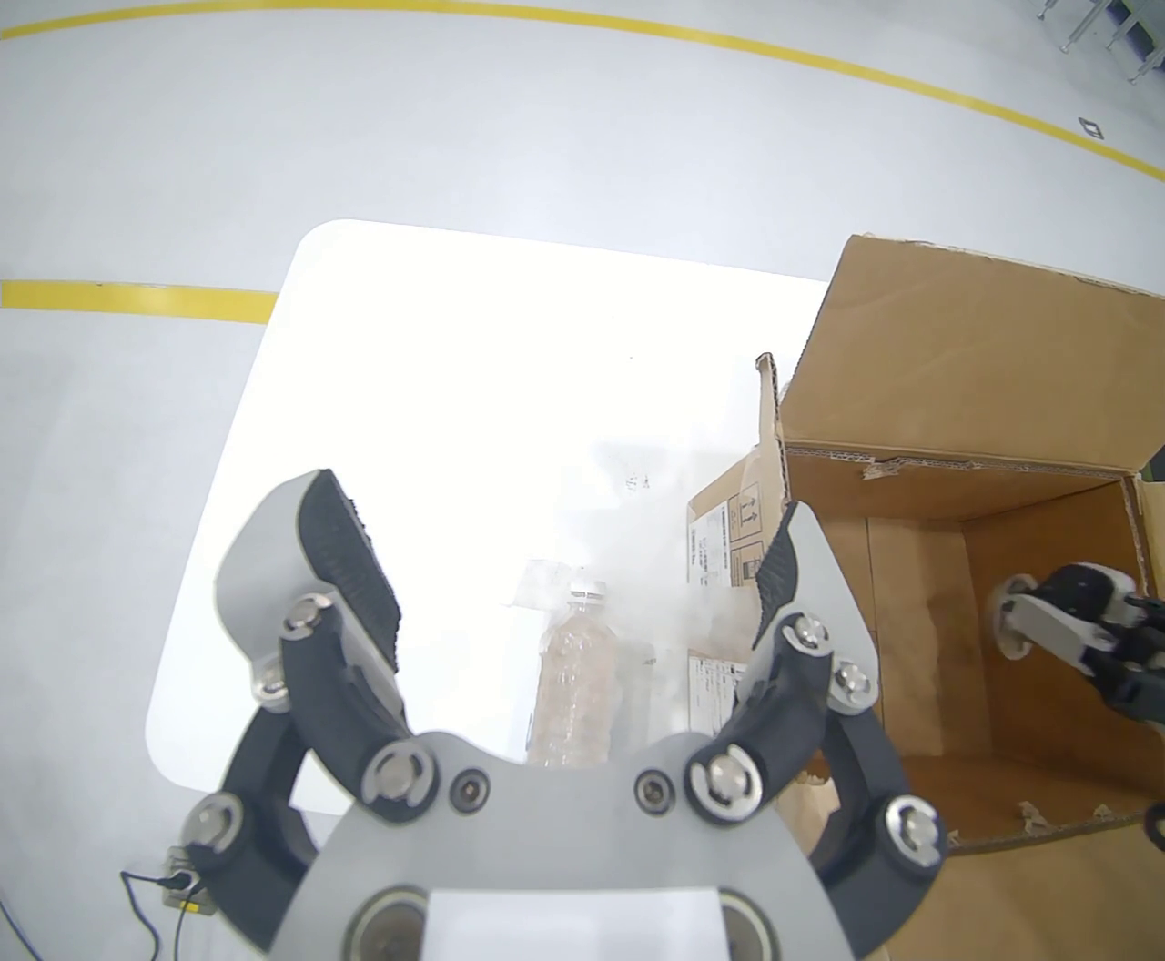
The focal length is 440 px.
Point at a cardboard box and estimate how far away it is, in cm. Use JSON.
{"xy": [968, 421], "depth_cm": 26.3}
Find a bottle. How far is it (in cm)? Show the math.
Location: (576, 705)
Endpoints: (541, 669), (615, 680)
Size in pixels = √((615 - 541)² + (680 - 669)²) = 75 px
Real size ≈ 6.4 cm
Distance from the camera = focal length × real size / size in pixels = 440 × 6.4 / 75 = 37.5 cm
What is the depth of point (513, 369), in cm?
45.6
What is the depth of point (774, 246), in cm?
129.0
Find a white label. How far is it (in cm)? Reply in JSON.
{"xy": [714, 679], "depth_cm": 34.2}
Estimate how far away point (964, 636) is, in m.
0.402
